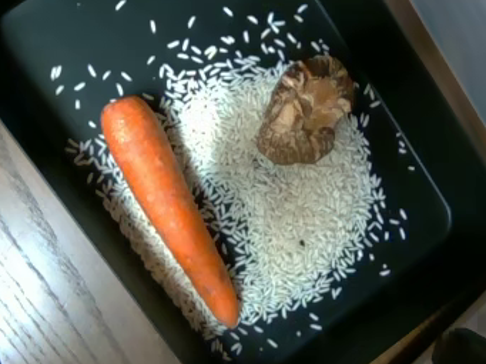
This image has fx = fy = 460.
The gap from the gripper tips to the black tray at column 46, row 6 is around 22.0 centimeters.
